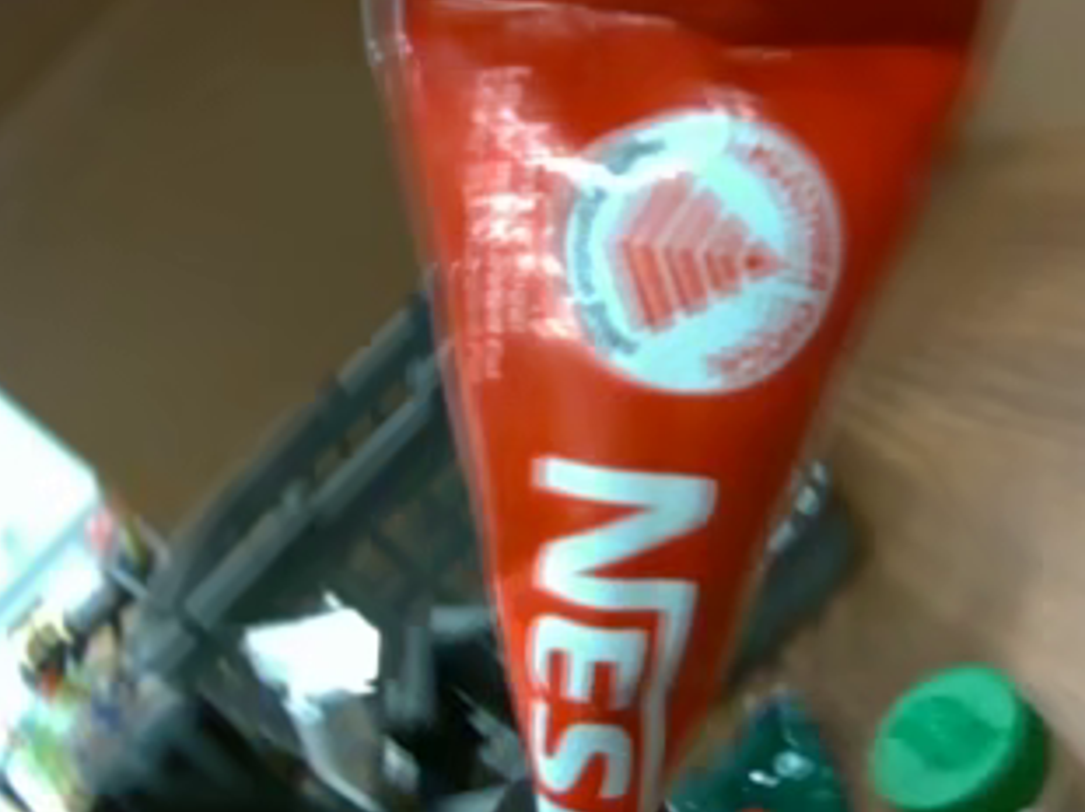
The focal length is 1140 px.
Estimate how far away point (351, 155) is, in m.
1.022
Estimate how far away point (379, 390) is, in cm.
85.8
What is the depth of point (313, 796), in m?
0.497
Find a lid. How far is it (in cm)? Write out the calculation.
Pixel: (957, 761)
Edge pixels: (903, 695), (1020, 811)
Size in the image = √((1020 - 903)² + (811 - 695)²) = 165 px
Actual size ≈ 6.6 cm
Depth = focal length × actual size / size in the image = 1140 × 6.6 / 165 = 45.6 cm
